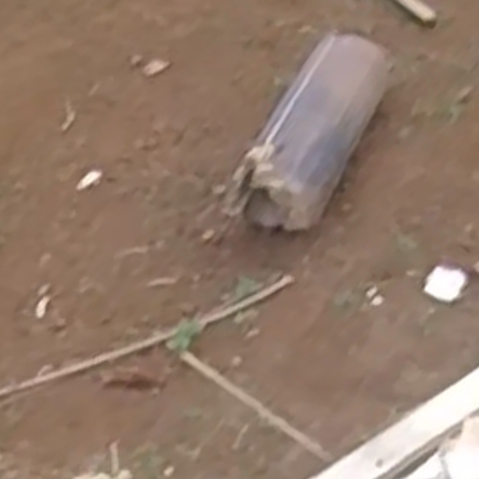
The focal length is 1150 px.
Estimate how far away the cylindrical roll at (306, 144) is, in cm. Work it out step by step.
Edges: (362, 37), (262, 228)
Actual size ≈ 26.4 cm
Size in the image = √((362 − 262)² + (228 − 37)²) = 216 px
Distance from the camera = focal length × actual size / size in the image = 1150 × 26.4 / 216 = 140.6 cm
